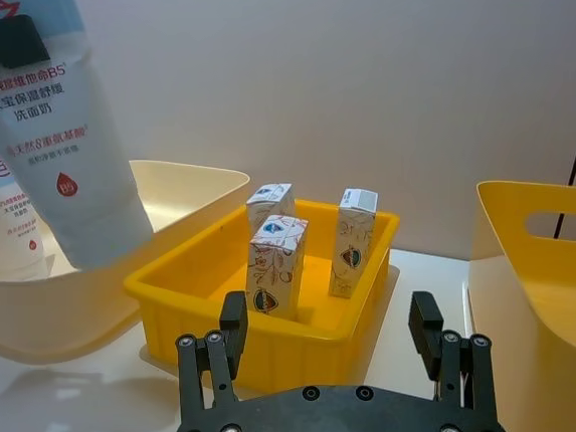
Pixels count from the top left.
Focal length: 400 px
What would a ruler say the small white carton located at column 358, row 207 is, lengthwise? Probably 10.9 cm.
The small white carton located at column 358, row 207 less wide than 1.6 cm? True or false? false
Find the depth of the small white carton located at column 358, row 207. I'd say 36.9 cm.
